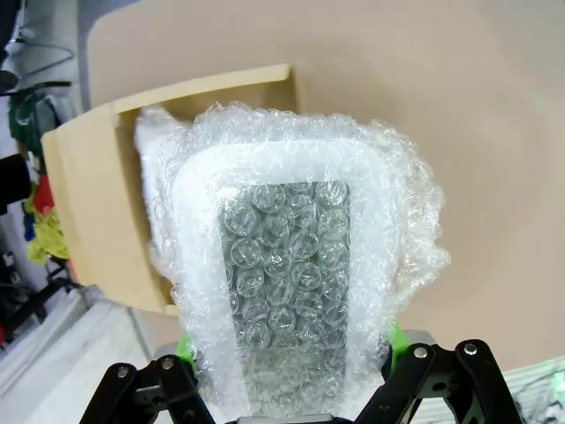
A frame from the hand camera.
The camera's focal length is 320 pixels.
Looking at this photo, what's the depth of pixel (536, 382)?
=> roughly 22.5 inches
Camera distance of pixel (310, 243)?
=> roughly 3.7 inches
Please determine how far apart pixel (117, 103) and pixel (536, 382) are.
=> roughly 40.6 inches
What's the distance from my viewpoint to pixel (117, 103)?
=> roughly 10.6 inches
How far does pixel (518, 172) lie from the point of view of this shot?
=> roughly 12.6 inches
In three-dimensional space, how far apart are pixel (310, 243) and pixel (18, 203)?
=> roughly 88.0 inches
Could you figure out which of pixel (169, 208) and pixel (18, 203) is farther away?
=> pixel (18, 203)
